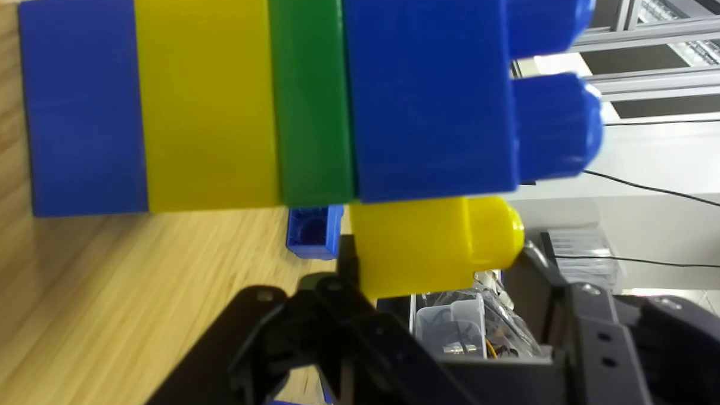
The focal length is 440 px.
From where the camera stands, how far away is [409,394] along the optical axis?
74 millimetres

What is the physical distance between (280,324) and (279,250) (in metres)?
0.212

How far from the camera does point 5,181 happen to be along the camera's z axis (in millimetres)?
123

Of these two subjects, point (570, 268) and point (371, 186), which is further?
point (570, 268)

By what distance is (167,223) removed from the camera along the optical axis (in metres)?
0.195

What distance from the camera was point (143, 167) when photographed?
0.126 meters

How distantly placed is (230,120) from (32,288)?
0.080 m

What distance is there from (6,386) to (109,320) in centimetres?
3.9

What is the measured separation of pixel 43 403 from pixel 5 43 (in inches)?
4.20

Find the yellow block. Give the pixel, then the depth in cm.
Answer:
(413, 248), 14.1 cm

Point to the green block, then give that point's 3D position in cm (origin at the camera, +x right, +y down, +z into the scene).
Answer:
(312, 99), at (-1.3, -2.7, 11.5)

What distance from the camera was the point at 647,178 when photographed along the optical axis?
1848mm

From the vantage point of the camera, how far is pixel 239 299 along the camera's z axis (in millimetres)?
113

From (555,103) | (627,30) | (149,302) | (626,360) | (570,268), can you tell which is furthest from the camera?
(570,268)

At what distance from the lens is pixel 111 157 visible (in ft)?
0.416

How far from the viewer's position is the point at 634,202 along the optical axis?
70.49 inches

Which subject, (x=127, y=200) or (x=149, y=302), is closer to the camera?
(x=127, y=200)

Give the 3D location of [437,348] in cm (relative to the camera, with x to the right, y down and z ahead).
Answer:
(16.0, 30.1, 89.7)

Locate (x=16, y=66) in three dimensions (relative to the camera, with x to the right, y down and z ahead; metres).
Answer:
(-0.098, -0.039, 0.126)
